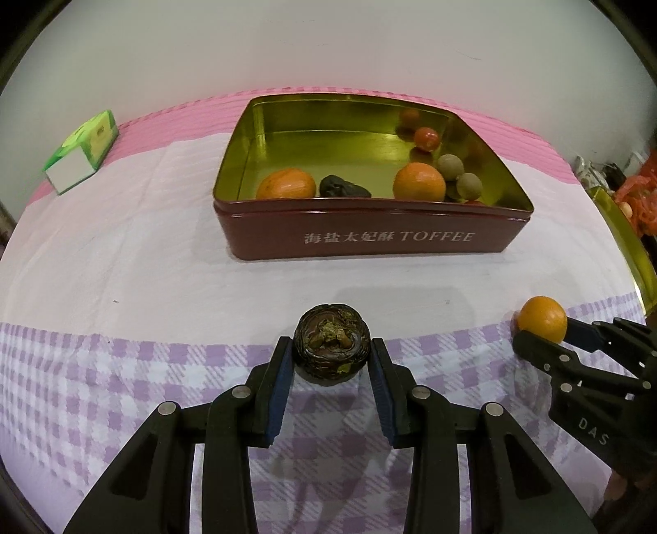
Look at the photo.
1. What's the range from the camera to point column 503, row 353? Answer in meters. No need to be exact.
Around 0.14 m.
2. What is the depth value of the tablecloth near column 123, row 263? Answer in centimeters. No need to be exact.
That's 16 cm.
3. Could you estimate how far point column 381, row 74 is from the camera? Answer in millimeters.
Somewhere near 316 mm.
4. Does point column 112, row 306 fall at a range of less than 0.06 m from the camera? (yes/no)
no
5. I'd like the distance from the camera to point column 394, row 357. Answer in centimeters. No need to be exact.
14 cm, roughly.
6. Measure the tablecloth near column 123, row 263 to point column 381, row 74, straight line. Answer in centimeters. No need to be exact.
Around 45 cm.
